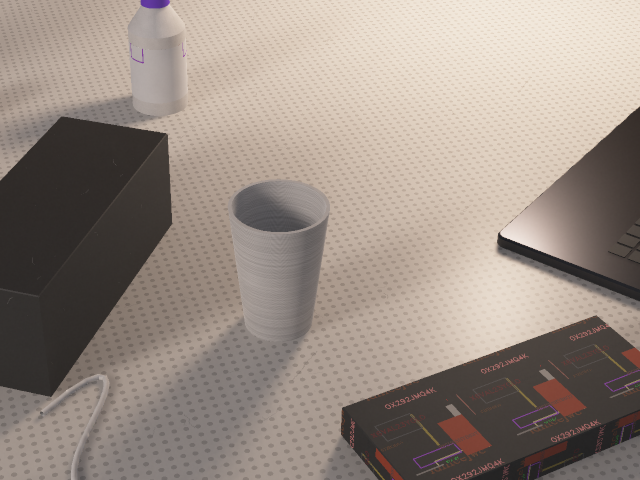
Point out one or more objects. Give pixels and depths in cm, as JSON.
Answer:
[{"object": "box", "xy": [74, 241], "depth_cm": 99.0}]

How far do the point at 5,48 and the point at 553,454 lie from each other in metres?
0.865

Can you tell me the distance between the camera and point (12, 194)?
1044 millimetres

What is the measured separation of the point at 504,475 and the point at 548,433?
0.049 meters

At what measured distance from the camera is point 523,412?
0.941 m

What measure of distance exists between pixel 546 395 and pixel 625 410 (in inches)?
2.29

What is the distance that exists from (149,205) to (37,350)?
206 mm

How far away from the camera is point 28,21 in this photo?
5.085 feet

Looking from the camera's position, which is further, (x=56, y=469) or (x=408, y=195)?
(x=408, y=195)

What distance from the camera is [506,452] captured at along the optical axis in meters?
0.905

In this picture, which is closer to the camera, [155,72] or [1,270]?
[1,270]

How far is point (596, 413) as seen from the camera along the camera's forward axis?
94.2 centimetres

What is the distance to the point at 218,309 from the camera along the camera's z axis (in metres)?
1.082

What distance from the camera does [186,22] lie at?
1557 mm

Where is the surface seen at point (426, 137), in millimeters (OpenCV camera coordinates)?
(111, -107, 1335)

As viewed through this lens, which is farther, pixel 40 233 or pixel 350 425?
pixel 40 233

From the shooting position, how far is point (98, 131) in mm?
1134

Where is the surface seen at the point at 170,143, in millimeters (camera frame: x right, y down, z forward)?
(-153, -99, 1313)
